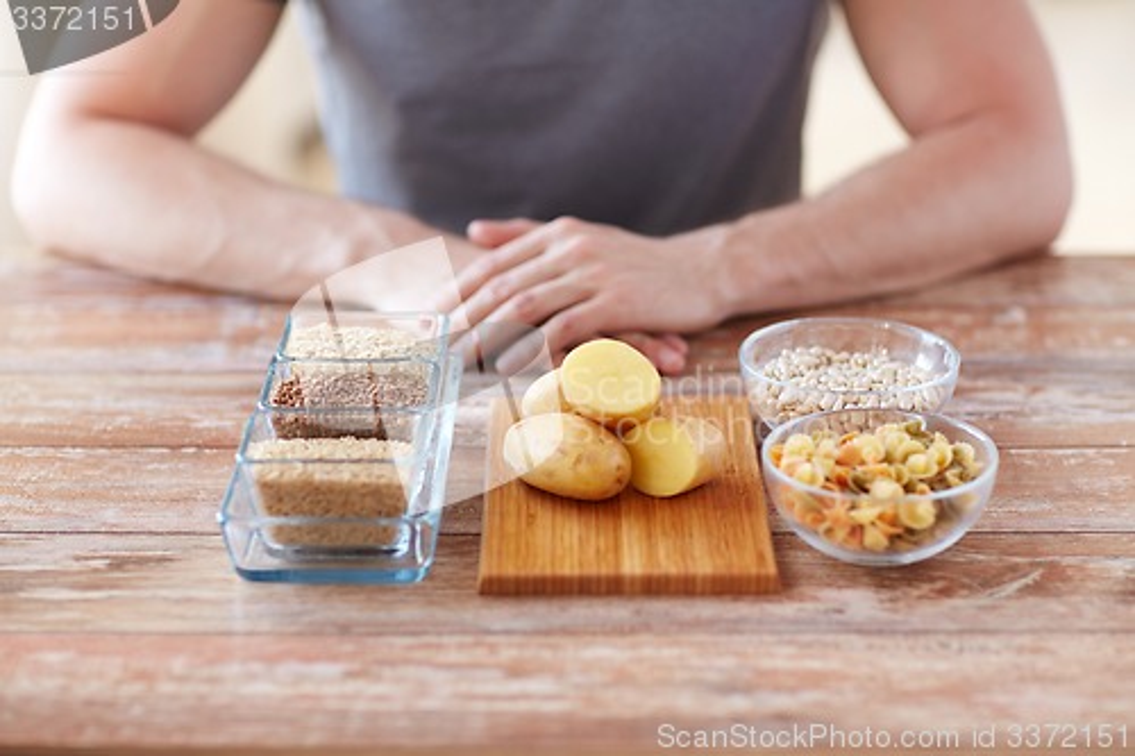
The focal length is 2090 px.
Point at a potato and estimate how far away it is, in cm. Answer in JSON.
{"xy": [568, 457], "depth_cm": 117.7}
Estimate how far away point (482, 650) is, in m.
1.077
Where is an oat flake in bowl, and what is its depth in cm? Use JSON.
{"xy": [845, 368], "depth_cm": 130.7}
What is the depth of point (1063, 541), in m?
1.165
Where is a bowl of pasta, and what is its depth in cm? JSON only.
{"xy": [879, 482], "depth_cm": 112.5}
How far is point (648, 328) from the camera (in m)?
1.428
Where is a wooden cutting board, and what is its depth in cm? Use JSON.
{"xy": [632, 527], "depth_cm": 117.0}
